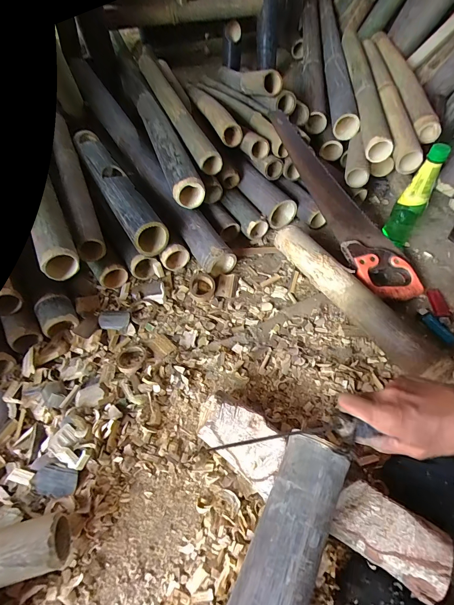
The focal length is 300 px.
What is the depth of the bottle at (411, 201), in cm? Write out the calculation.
Opposite edges: (445, 143), (390, 241)
Actual span ≈ 22.3 cm
Apparent span = sqrt((445 - 390)^2 + (241 - 143)^2) = 112 px
Distance = focal length * actual span / apparent span = 300 * 22.3 / 112 = 59.7 cm
